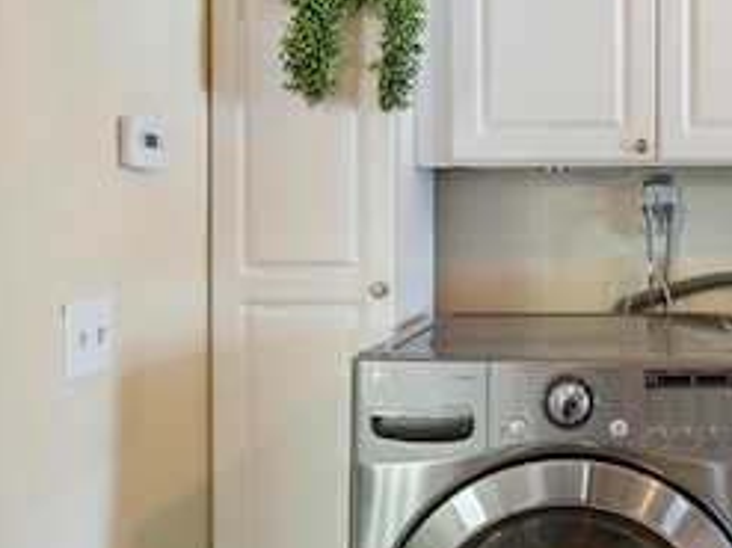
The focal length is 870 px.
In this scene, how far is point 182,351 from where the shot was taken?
6.09 ft

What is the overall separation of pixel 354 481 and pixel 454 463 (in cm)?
17

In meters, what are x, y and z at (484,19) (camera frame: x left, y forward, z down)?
(-0.27, 1.95, -0.58)

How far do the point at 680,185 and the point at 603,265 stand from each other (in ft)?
0.97

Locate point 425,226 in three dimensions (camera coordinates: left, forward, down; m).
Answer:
(-0.16, 2.20, -0.12)

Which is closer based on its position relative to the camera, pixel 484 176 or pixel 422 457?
pixel 422 457

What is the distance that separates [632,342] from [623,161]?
1.64ft

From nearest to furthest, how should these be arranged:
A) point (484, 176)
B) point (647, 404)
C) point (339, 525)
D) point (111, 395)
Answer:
point (647, 404)
point (111, 395)
point (339, 525)
point (484, 176)

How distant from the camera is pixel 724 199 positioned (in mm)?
2144

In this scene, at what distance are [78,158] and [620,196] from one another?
1.30m

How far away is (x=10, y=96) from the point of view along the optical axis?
4.41 feet

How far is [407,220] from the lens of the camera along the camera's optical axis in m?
1.97

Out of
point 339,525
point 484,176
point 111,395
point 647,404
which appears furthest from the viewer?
point 484,176

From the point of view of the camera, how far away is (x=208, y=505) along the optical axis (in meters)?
1.98

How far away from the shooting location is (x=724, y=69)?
5.99 feet

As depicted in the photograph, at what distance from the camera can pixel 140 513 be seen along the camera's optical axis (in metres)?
1.73

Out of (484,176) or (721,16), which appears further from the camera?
(484,176)

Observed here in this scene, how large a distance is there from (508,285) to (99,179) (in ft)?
3.60

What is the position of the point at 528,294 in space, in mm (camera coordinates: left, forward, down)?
(-435, 2293, 55)

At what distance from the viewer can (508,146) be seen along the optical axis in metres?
1.96

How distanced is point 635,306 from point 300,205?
2.96ft

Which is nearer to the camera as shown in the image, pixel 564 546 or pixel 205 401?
pixel 564 546

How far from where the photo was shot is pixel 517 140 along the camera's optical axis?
6.41 ft
